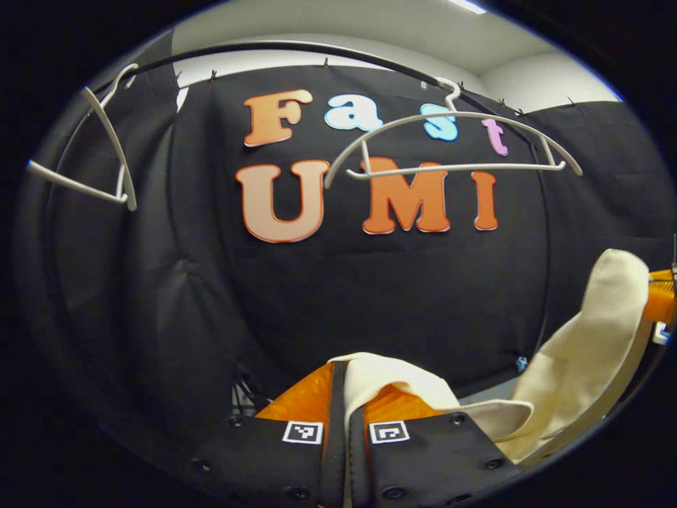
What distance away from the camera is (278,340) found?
0.781 metres

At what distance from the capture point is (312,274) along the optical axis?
2.482 feet

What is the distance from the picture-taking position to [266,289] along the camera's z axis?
76.0 centimetres

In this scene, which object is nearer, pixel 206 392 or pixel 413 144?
pixel 206 392

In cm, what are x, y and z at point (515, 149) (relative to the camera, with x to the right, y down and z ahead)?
(81.5, -56.0, 69.1)

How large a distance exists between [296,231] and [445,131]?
748 millimetres

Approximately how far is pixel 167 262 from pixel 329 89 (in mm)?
974

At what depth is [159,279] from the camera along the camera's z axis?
1.783 ft

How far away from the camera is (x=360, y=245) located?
752 mm

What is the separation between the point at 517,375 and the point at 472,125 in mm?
1446

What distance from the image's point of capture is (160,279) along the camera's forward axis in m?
0.548

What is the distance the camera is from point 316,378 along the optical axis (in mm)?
104

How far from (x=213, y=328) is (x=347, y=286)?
0.514 meters

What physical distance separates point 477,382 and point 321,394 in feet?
3.852

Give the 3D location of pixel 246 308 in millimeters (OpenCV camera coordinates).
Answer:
(-344, 229, 769)

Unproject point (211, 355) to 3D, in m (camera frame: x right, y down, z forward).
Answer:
(-0.442, 0.396, 0.618)

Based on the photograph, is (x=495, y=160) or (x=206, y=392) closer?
(x=206, y=392)

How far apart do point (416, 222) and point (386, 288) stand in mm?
286

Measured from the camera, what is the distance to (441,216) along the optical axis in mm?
746

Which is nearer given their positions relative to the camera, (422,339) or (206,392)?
(206,392)

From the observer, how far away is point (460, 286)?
757 millimetres
